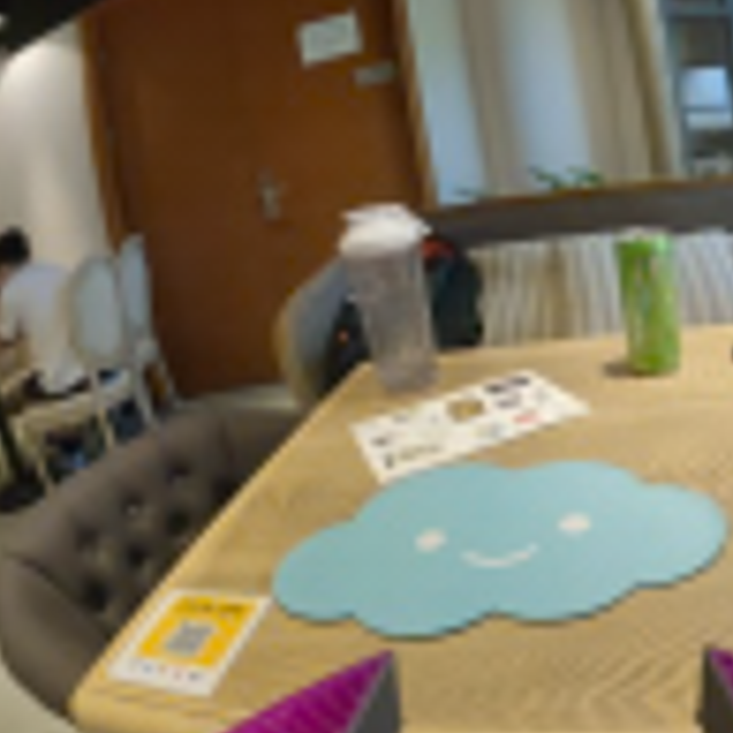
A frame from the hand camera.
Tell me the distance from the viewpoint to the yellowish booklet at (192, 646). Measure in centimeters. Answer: Roughly 41.7 centimeters.
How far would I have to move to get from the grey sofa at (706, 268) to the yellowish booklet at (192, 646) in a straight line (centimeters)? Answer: It's about 133.5 centimeters.
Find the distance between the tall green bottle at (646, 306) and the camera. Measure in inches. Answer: About 24.7 inches from the camera.
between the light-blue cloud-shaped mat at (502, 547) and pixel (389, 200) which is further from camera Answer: Pixel (389, 200) is further.
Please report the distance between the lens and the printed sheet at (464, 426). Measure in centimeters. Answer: It's about 64.3 centimeters away.
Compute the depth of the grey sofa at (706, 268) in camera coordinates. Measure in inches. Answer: 52.4 inches, roughly.
